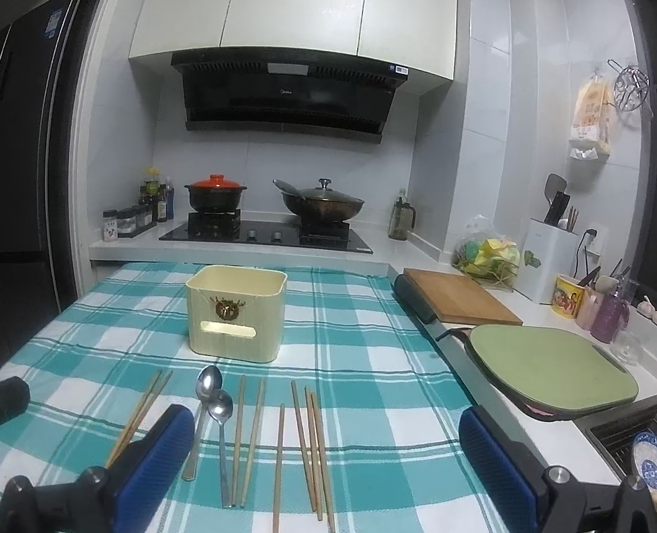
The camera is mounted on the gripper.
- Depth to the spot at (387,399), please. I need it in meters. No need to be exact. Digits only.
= 0.46
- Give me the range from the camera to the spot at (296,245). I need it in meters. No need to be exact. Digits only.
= 1.06
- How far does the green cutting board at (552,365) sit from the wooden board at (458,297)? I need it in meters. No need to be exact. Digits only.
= 0.29
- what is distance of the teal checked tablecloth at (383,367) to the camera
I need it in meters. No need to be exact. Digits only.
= 0.54
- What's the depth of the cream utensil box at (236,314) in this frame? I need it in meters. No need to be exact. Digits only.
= 0.48
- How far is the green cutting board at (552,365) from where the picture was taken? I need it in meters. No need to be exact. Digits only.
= 0.46
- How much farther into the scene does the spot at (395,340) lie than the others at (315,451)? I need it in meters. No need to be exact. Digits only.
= 0.30
